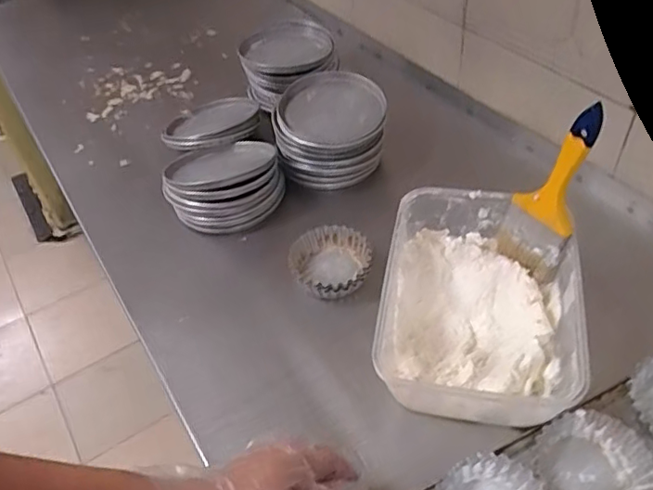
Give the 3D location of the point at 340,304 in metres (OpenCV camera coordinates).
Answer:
(0.017, 0.072, 0.700)

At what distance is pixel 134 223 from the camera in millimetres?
910

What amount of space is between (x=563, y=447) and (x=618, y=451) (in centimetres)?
4.7

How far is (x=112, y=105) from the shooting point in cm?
109.1

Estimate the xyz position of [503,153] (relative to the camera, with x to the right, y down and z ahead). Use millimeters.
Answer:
(286, -148, 942)

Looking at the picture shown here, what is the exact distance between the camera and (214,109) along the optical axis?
0.992 metres

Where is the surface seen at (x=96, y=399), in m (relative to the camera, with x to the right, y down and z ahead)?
(-0.645, 0.432, 1.632)

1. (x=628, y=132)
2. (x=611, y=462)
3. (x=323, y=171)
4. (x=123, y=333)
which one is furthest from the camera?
(x=123, y=333)

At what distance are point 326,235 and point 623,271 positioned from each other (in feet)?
1.382

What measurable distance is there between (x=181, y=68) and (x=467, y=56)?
558mm

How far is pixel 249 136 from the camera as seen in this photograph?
890 mm

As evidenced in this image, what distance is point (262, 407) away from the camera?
2.044 ft

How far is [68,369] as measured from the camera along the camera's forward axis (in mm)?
1660

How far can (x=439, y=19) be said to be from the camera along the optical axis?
37.69 inches

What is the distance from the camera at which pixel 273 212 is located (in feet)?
2.716

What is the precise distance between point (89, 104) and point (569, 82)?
34.65 inches

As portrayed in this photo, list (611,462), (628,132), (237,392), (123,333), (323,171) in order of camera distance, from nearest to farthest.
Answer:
(611,462), (237,392), (628,132), (323,171), (123,333)

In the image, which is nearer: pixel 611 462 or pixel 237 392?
pixel 611 462

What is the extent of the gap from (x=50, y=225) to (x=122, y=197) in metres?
1.389

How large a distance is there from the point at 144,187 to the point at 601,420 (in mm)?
696

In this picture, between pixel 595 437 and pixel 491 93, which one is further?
pixel 491 93

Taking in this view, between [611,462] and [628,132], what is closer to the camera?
[611,462]

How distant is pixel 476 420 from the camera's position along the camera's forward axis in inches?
22.48
